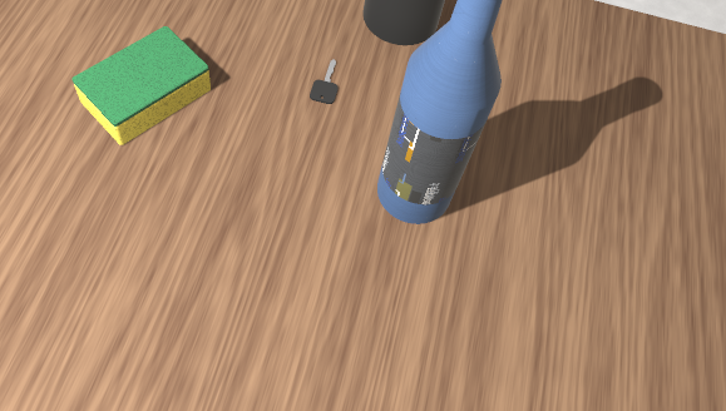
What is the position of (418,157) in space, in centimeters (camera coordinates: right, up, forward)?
(4.7, 4.1, 60.1)

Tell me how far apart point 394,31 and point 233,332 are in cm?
38.2

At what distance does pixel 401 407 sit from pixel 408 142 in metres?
0.227

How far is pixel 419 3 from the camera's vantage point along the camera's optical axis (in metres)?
0.753

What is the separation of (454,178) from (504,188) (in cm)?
11.5

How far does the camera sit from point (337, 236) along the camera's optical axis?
2.243 feet

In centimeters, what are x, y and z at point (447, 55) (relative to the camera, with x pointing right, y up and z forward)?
(6.2, 11.0, 51.4)

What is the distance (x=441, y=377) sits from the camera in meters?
0.628

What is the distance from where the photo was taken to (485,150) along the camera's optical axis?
752 millimetres

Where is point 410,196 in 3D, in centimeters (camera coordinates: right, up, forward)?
(4.4, 0.9, 65.5)

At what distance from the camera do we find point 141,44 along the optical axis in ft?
2.364

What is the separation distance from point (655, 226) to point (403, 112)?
1.058 ft

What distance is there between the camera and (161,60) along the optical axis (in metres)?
0.713

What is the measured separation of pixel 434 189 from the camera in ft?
2.104

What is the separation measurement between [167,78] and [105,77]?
6.0 cm

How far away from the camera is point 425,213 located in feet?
2.237

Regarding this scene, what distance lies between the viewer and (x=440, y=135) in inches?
22.28
